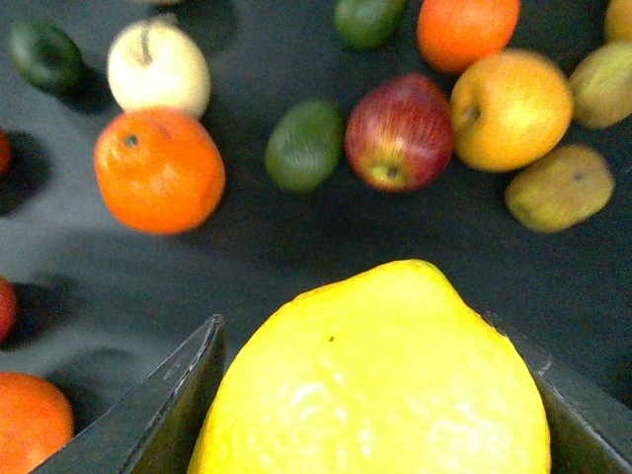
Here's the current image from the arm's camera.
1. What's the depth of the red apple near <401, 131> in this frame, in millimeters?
281
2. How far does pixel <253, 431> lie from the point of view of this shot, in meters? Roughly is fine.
0.06
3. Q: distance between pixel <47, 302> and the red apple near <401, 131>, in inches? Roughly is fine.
13
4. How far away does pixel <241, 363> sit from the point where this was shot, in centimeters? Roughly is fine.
7
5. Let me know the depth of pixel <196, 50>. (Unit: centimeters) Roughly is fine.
33
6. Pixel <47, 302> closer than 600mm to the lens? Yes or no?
Yes
